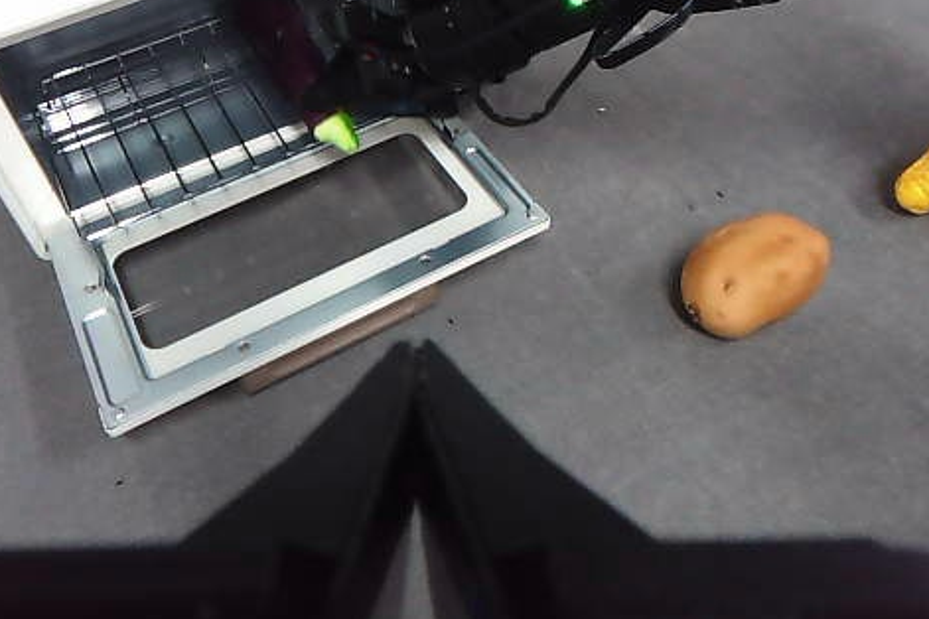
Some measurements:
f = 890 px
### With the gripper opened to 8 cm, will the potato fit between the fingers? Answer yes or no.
yes

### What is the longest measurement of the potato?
It's 9.2 cm long.

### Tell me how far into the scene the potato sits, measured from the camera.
Depth: 51.9 cm.

